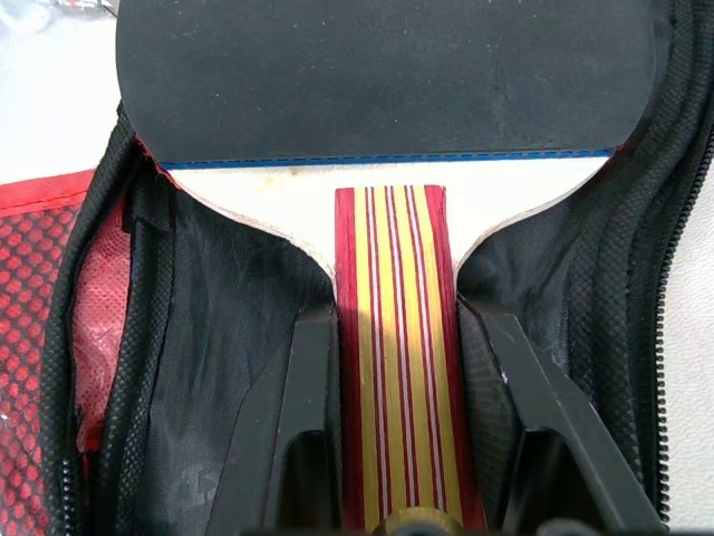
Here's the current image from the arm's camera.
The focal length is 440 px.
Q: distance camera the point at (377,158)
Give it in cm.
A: 10.2 cm.
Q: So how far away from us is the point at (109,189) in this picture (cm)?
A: 11.9 cm.
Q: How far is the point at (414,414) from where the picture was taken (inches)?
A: 3.1 in.
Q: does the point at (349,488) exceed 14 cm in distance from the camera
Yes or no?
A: No.
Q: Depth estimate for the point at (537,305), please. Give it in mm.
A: 115 mm.
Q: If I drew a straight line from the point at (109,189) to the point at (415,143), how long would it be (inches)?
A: 3.3 in.
